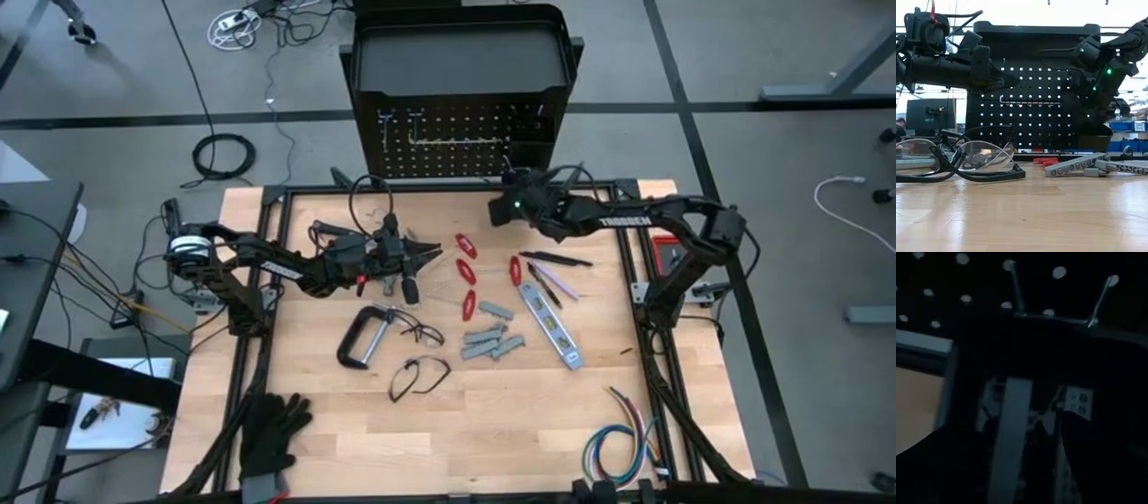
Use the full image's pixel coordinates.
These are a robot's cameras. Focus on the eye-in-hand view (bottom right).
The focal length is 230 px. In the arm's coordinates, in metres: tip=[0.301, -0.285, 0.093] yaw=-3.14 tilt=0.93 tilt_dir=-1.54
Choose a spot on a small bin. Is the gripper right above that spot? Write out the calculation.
Small bin: at (1049, 357)
Where the gripper would land: (1013, 439)
Error right in the picture ~ 0.021 m
Error up in the picture ~ 0.037 m
Picture right, in the arm's axes = (cos(yaw), sin(yaw)) = (cos(-3.14), sin(-3.14)) = (-1.000, -0.002)
Picture up, in the arm's axes = (-sin(yaw), cos(yaw)) = (0.002, -1.000)
Move = error right * picture right + error up * picture up = 0.021 * (-1.000, -0.002) + 0.037 * (0.002, -1.000) = (-0.021, -0.037) m
Goal = tip + move = (0.301, -0.285) + (-0.021, -0.037) = (0.280, -0.322) m
Distance to move = sqrt((-0.021)**2 + (-0.037)**2) = 0.043 m
Lined up (within 0.02 m)? 0.043 >= 0.02, so no
